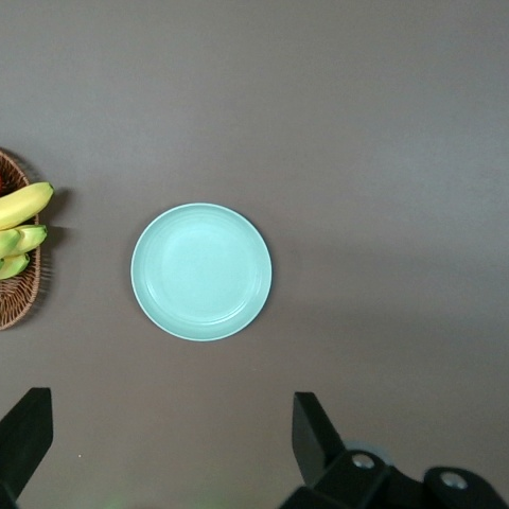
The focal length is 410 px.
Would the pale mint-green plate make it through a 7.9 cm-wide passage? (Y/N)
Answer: N
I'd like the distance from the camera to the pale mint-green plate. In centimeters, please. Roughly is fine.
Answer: 60
